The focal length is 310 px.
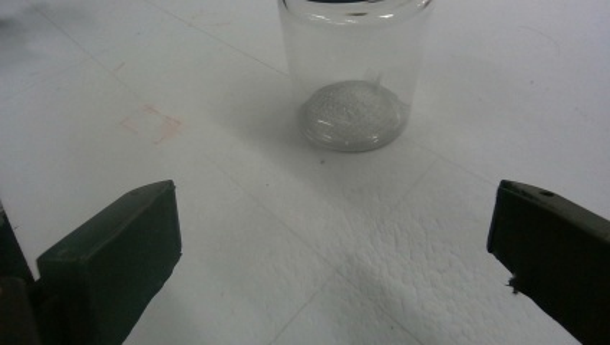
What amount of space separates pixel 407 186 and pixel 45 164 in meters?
0.239

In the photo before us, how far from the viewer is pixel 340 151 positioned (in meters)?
0.197

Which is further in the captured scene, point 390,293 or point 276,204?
point 276,204

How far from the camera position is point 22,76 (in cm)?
28.2

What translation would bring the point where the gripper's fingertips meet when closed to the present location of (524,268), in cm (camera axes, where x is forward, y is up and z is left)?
(-3.5, -1.7, -4.6)

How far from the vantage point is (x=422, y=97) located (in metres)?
0.220

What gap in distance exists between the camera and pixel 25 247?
175 millimetres

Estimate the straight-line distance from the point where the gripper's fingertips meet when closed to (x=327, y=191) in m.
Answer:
0.067

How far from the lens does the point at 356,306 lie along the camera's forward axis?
0.141 metres

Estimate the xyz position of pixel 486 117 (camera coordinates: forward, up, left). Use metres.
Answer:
(0.203, 0.036, -0.119)

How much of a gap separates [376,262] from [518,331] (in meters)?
0.063

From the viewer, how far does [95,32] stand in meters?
0.323

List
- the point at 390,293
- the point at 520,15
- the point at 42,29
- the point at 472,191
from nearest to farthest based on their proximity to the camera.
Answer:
the point at 390,293 < the point at 472,191 < the point at 520,15 < the point at 42,29

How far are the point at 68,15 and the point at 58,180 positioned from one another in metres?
0.260

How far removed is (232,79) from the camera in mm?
252

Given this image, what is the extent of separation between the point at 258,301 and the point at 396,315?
0.063 meters

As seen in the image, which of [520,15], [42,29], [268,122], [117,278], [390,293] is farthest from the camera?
[42,29]

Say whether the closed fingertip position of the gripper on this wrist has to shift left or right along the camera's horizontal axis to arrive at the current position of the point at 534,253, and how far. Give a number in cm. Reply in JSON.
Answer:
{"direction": "right", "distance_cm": 4.6}

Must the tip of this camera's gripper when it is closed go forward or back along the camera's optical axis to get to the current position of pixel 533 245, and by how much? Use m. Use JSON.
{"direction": "back", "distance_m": 0.038}

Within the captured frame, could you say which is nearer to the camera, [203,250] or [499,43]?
[203,250]

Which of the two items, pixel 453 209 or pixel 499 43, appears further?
pixel 499 43

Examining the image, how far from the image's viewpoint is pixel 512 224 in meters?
0.080

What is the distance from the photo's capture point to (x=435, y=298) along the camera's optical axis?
0.457ft

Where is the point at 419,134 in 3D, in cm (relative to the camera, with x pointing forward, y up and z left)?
(19.9, 2.4, -7.3)

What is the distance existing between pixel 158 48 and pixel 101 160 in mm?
137

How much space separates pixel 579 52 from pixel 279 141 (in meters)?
0.235

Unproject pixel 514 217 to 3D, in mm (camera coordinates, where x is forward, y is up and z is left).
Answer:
(79, -12, -54)
